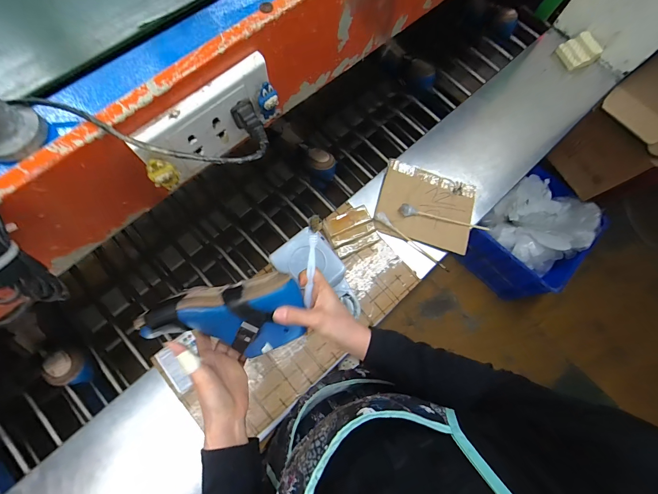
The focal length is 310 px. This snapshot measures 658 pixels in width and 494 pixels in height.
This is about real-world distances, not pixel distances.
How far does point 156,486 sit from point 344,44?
736 millimetres

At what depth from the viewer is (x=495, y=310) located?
150.5 cm

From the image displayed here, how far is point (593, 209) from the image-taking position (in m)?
1.25

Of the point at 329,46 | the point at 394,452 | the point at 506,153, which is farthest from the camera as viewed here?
the point at 506,153

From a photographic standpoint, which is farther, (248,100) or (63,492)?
(63,492)

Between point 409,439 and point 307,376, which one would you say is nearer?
point 409,439

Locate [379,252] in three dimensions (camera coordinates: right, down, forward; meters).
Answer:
(0.107, 0.012, 0.668)

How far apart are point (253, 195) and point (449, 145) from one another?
24.54 inches

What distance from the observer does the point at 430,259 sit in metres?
0.68

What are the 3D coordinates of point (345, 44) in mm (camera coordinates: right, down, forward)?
(17, -201, 311)

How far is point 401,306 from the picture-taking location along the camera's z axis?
150.9 centimetres

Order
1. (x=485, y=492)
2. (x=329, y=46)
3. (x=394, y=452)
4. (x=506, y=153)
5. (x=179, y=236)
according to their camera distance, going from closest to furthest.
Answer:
(x=485, y=492) → (x=394, y=452) → (x=329, y=46) → (x=506, y=153) → (x=179, y=236)

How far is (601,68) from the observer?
2.805 feet

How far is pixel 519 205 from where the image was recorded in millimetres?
1238

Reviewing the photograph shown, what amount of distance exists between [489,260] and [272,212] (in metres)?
0.97

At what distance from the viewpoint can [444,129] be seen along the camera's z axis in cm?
78.7

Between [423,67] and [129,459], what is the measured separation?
1.07 m

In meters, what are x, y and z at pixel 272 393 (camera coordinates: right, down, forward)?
(-0.106, 0.274, 0.585)

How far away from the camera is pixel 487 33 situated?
0.91 m

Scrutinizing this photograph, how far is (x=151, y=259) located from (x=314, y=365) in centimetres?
70.6

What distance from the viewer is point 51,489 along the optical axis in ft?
1.75

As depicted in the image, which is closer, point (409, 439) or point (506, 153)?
point (409, 439)

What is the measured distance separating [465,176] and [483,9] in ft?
1.71
